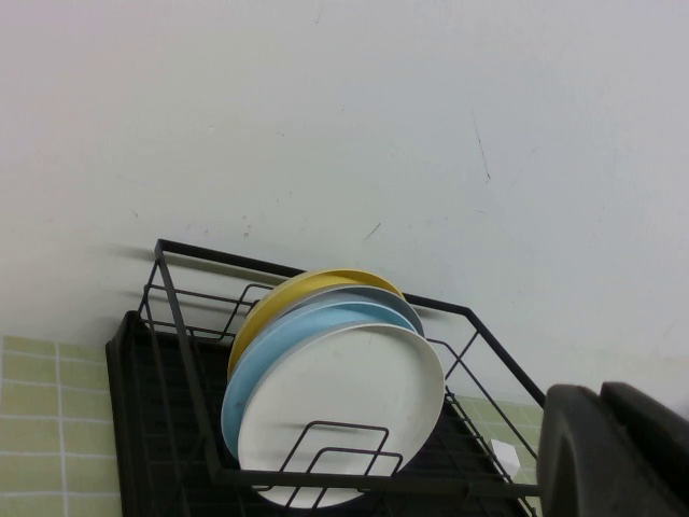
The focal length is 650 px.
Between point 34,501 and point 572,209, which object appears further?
point 572,209

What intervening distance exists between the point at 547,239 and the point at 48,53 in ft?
2.045

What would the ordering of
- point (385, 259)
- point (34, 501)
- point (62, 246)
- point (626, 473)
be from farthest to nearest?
1. point (385, 259)
2. point (62, 246)
3. point (34, 501)
4. point (626, 473)

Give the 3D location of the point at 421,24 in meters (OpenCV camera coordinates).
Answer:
(0.079, -0.238, 0.640)

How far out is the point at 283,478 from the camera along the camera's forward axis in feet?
1.538

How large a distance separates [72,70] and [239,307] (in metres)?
0.314

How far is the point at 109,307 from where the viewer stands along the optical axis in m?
0.712

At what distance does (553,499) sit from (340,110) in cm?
60.1

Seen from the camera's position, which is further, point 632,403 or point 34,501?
point 34,501

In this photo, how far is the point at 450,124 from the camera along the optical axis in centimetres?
71.9

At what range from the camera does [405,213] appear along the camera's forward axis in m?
0.776

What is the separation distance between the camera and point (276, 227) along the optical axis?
734 mm

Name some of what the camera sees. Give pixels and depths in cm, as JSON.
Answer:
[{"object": "plate", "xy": [339, 414], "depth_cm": 60.7}]

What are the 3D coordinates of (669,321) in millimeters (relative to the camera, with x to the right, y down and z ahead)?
(528, 88, 1054)

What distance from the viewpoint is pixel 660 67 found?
75.7 cm

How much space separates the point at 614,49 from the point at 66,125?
0.577 metres

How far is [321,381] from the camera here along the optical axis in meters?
0.585

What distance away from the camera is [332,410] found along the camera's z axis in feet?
1.975
